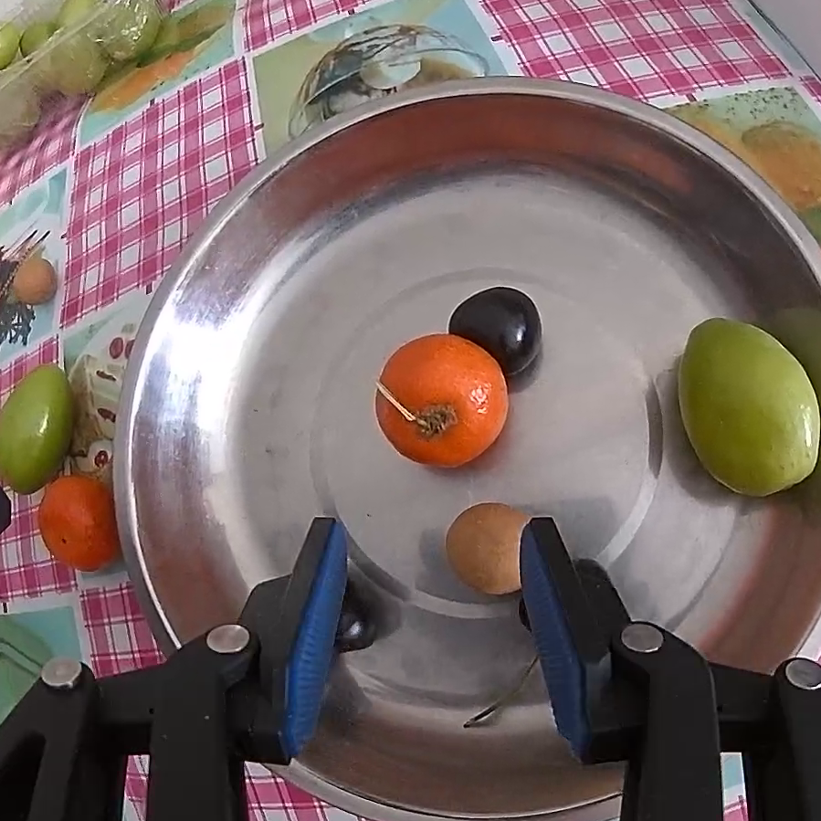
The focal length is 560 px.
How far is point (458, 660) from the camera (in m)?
0.16
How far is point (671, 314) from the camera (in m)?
0.17
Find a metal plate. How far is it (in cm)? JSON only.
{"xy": [580, 197], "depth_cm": 18.4}
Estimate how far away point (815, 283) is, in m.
0.13
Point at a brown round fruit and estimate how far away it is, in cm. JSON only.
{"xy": [484, 539], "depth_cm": 14.7}
